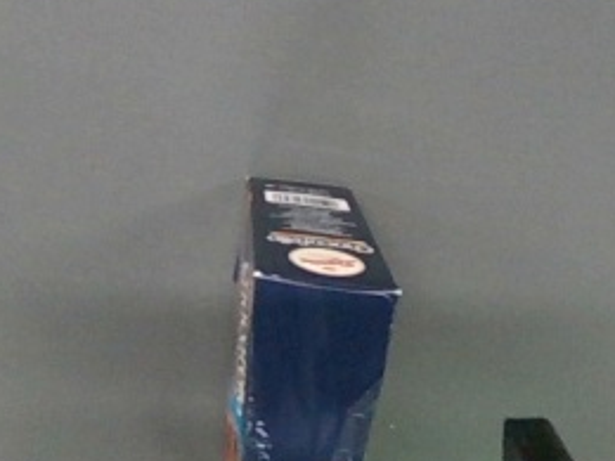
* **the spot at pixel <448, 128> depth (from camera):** 419 mm.
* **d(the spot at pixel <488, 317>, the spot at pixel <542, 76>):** 122 mm.
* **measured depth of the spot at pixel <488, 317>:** 458 mm.
